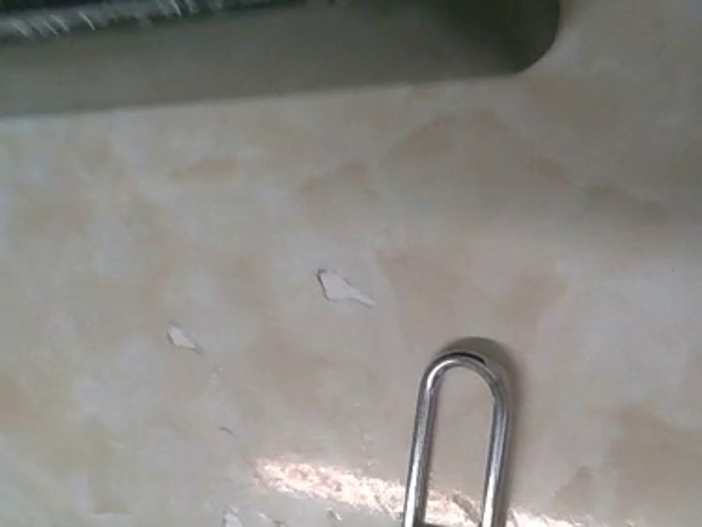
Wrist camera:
[request] distance camera the spot at x=137, y=107
I need it in centimeters.
[reply] 20.8 cm
[request] Estimate the camera's range to the spot at x=277, y=526. I need it in centimeters.
[reply] 20.2 cm
[request] How far off is the spot at x=241, y=455 from whoever took this picture? I need it in centimeters.
[reply] 20.5 cm
[request] How far into the scene is the spot at x=409, y=318, counting from the camera? I need it in centimeters.
[reply] 17.8 cm
[request] Estimate the distance from the camera to the spot at x=551, y=215. I need it in centimeters.
[reply] 16.0 cm
[request] Find the depth of the spot at x=109, y=133. I need it in centimeters.
[reply] 21.3 cm
[request] Check whether the distance from the camera to the spot at x=473, y=423 exceeds 40 cm. Answer yes or no.
[reply] No
